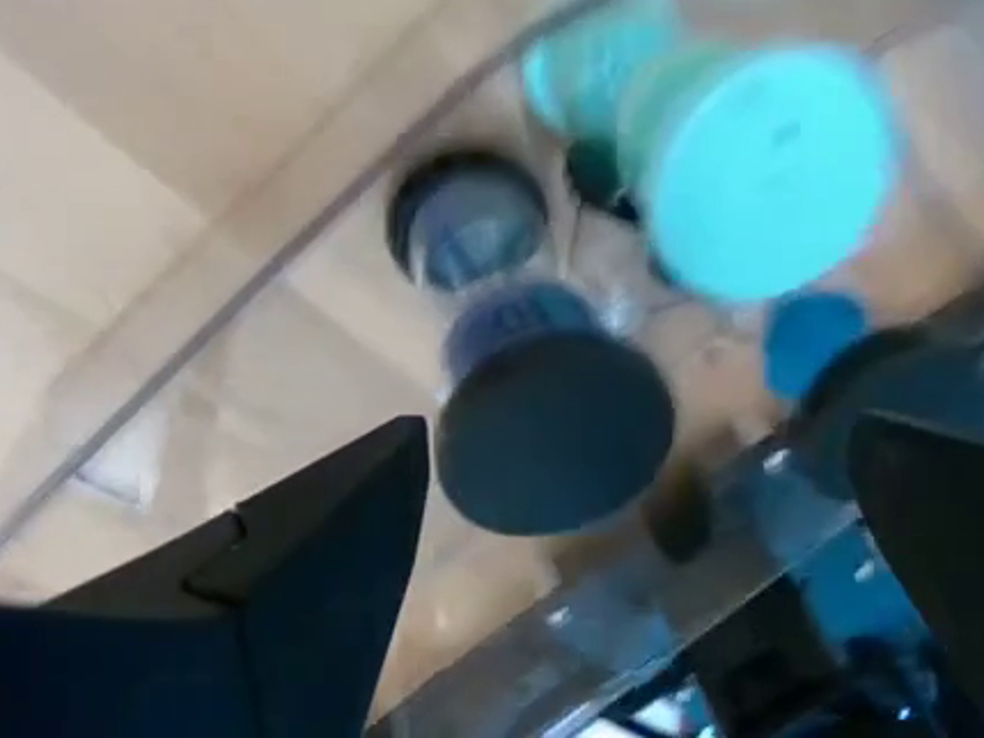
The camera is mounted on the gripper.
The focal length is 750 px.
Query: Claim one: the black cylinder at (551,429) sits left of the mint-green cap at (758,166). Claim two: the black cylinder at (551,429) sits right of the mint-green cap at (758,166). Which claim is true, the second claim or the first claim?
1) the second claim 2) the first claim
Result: 2
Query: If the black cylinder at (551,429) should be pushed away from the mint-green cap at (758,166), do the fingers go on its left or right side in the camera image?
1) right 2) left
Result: 1
